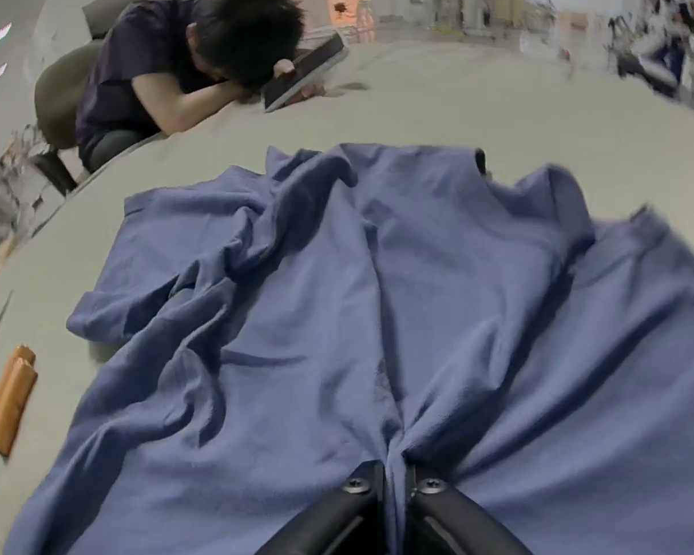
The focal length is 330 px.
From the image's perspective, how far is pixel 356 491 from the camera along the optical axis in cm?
7.7

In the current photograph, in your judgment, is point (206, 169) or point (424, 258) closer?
point (424, 258)

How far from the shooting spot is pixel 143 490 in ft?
0.347

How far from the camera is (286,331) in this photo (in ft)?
0.485

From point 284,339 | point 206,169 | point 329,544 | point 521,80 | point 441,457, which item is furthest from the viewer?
point 521,80

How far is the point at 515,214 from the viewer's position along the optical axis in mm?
166

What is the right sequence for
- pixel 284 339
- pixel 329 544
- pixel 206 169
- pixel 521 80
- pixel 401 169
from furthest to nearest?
pixel 521 80 → pixel 206 169 → pixel 401 169 → pixel 284 339 → pixel 329 544

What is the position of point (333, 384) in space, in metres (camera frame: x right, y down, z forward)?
(-0.006, 0.042, 0.124)

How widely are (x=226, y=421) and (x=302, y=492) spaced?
46 mm

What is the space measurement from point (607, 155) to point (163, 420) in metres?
0.389

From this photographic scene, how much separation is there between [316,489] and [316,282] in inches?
3.79

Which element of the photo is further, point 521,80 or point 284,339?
point 521,80

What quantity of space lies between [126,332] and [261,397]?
3.76 inches

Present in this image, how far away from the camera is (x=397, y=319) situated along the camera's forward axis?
142mm

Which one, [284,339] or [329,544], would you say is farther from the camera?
[284,339]

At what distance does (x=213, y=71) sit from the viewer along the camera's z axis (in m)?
0.498

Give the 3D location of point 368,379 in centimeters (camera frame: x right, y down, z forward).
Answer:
(0.8, 3.9, 12.0)

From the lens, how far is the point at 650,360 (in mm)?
100

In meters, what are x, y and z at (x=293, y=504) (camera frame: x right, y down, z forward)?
(-0.022, 0.079, 0.096)

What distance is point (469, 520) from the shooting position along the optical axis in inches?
2.32

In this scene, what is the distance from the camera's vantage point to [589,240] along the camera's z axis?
0.489ft

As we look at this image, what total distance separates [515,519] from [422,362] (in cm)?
7.2

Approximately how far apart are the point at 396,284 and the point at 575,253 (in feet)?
0.332
